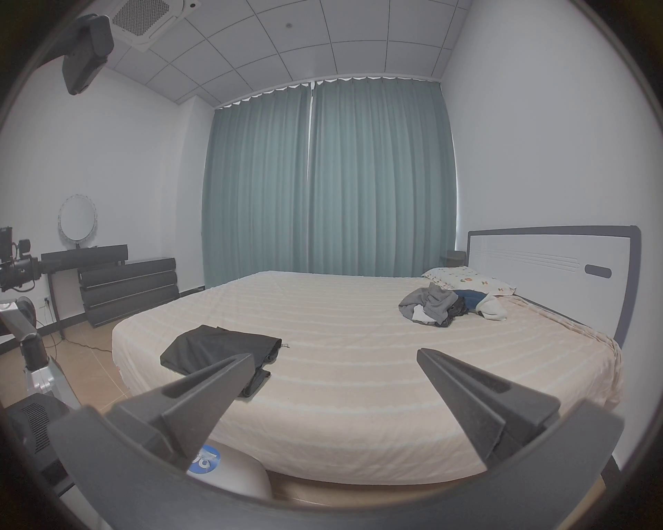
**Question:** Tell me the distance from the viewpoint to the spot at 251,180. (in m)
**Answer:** ~2.030 meters

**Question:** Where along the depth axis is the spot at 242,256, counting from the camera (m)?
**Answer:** ~2.184 meters

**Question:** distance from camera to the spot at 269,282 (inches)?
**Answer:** ~52.2 inches

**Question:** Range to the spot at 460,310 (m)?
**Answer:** ~0.700 meters

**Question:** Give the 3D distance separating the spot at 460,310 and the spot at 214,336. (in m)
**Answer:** ~0.988 meters

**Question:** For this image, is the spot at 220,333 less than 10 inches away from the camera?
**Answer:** no

